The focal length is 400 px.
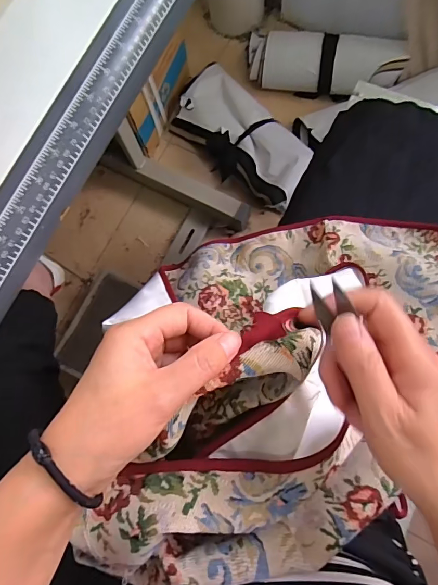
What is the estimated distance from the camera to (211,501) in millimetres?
267

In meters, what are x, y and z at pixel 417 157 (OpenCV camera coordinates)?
(0.278, -0.188, 0.556)

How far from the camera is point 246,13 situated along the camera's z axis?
3.523 ft

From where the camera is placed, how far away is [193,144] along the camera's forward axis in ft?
3.457

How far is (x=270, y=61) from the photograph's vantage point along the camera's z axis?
996 millimetres

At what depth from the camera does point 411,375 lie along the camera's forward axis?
207mm

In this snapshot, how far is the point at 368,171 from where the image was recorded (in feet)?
1.842

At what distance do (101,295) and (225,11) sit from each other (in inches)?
32.78

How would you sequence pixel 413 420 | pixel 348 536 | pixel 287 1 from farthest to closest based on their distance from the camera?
pixel 287 1
pixel 348 536
pixel 413 420

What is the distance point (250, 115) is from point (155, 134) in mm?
255

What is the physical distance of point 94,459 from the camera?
19.1cm

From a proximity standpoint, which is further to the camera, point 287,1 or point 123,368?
point 287,1

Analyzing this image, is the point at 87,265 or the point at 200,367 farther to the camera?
the point at 87,265

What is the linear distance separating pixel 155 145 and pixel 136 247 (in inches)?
11.30

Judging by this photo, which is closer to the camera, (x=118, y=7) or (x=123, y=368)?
(x=123, y=368)

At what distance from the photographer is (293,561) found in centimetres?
28.3

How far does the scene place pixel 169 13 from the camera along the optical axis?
0.335 metres

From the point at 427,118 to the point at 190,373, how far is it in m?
0.535

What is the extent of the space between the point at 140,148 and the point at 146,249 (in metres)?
0.249

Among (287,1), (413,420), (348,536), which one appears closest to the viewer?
(413,420)

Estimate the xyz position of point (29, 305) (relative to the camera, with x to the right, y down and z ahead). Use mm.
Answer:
(-311, 21, 653)

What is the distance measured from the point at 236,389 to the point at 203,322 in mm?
83

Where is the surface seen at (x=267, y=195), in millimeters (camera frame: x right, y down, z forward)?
(114, -228, 934)
